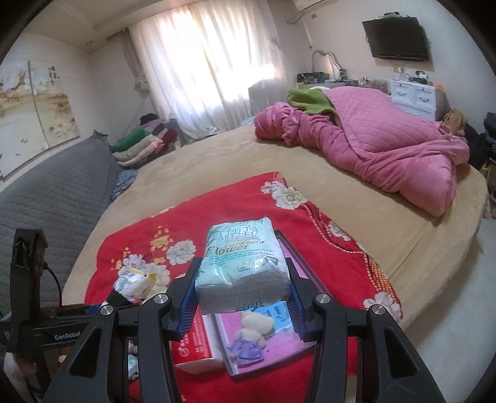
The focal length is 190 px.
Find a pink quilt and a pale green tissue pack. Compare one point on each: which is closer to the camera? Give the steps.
Pink quilt: pixel (400, 151), depth ≈ 46.2 cm
Pale green tissue pack: pixel (243, 273), depth ≈ 9.5 cm
Compare the depths: 9.5 < 46.2
Closer to the camera: pale green tissue pack
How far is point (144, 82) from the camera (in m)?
2.029
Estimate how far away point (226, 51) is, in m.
2.078
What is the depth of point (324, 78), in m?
2.441
